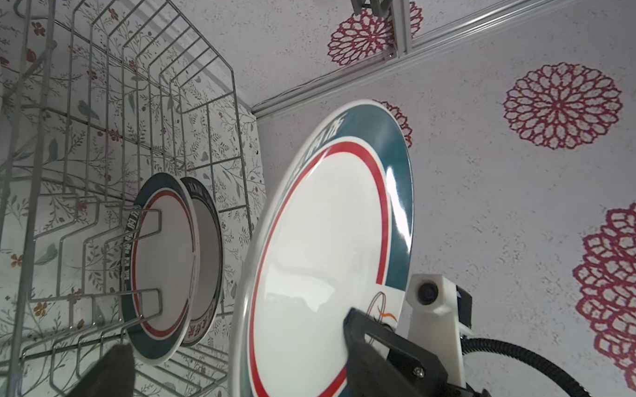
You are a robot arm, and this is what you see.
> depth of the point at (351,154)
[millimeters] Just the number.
205
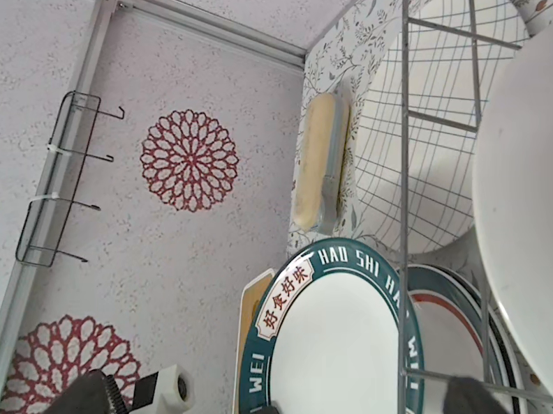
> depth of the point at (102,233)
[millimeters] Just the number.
727
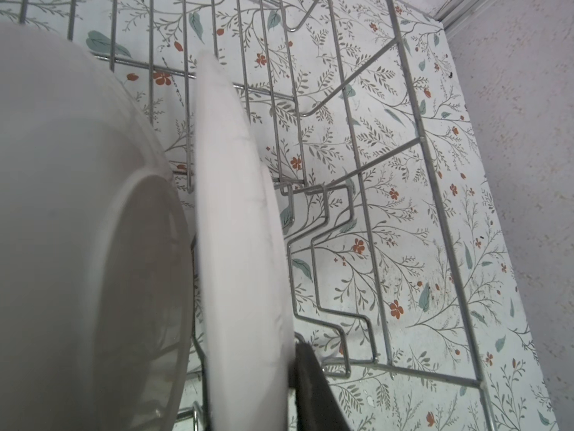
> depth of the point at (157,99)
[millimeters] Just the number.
213
